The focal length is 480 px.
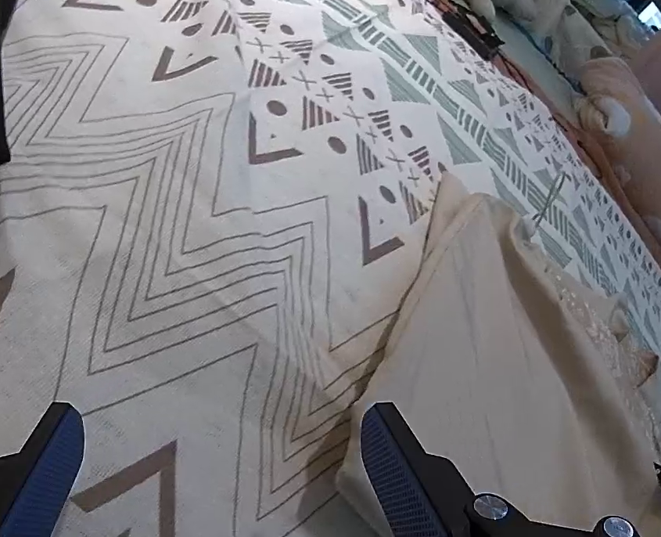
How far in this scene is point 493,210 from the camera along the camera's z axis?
35.0cm

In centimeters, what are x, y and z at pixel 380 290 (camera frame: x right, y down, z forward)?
(2.8, 1.2, 26.5)

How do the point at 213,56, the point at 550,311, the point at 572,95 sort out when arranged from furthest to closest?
the point at 572,95, the point at 550,311, the point at 213,56

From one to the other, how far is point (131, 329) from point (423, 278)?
0.16 metres

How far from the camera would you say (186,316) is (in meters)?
0.18

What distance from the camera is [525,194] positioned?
54.5 cm

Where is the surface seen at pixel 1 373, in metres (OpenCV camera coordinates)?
(-0.100, 0.033, 0.120)

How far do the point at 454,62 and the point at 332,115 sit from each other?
14.73 inches

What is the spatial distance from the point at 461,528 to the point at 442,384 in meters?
0.16

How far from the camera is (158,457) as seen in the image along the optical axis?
0.478 ft

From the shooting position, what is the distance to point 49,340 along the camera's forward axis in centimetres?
13.5

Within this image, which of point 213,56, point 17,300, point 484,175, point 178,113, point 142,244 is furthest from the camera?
point 484,175

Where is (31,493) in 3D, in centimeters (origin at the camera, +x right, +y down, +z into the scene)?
(-5.4, 4.3, 6.9)

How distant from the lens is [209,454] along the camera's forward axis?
160 mm

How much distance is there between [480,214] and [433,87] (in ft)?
0.90

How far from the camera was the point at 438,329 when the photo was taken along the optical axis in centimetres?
24.4

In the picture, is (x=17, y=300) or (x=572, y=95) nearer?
(x=17, y=300)

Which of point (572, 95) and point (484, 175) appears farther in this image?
point (572, 95)

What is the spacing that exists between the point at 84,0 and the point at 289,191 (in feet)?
0.61

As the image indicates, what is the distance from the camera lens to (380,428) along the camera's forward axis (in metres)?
0.11

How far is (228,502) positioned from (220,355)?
0.06 m

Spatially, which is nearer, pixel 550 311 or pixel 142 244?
pixel 142 244

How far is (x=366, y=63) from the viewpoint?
44.3 centimetres
